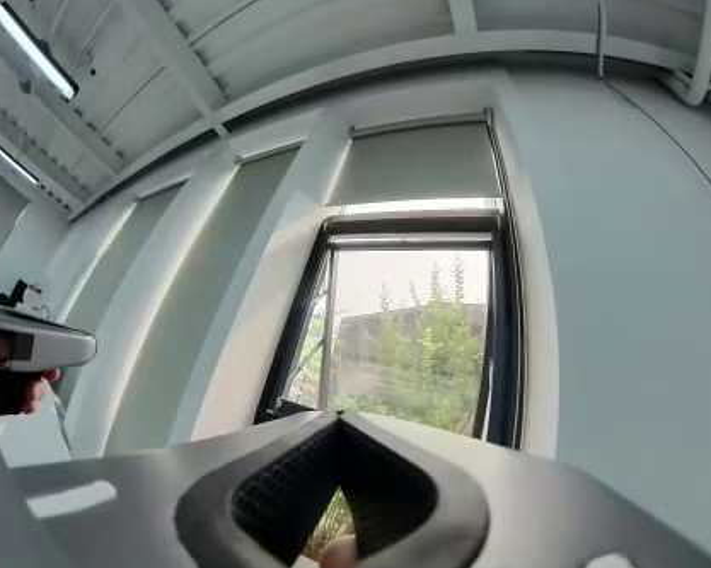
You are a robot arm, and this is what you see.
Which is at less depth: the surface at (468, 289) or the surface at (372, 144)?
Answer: Should be the surface at (468, 289).
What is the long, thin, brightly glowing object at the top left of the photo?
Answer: It is a ceiling light.
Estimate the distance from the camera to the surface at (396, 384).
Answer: Roughly 1013 millimetres from the viewpoint.
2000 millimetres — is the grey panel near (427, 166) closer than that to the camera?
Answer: Yes
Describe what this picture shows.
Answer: A wide-angle view from a gripper shows a room with pale walls, grey roller blinds, a beamed ceiling and a dark-framed window looking out on green plants, with part of another handheld device and some fingers at the left.
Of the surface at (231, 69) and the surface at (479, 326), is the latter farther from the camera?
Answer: No
